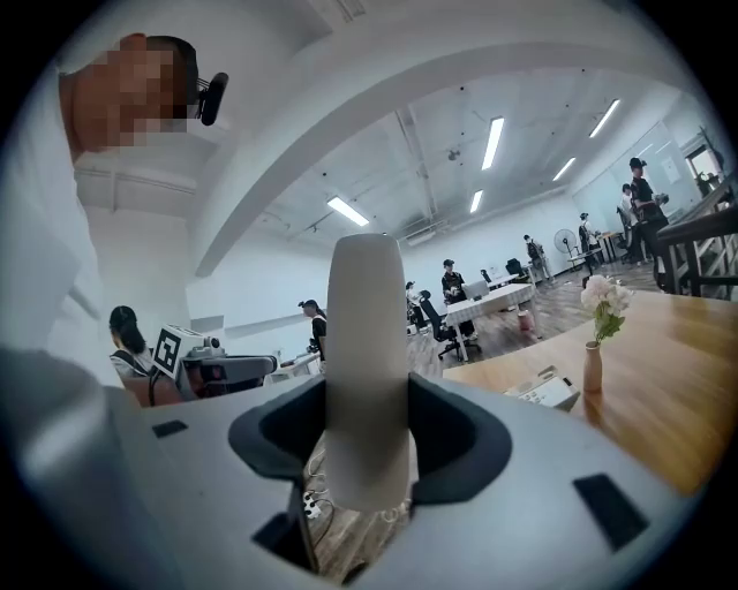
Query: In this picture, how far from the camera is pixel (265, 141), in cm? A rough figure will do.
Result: 88
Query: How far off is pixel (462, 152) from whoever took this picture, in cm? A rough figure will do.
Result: 284
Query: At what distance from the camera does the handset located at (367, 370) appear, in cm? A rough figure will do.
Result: 9
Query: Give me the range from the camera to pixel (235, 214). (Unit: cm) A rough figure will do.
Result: 107
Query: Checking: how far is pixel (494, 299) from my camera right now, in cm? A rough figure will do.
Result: 198
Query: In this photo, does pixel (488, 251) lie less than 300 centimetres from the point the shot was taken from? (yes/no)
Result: no
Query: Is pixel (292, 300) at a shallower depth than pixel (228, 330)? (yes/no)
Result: no
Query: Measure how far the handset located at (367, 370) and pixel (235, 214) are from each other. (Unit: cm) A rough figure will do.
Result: 153
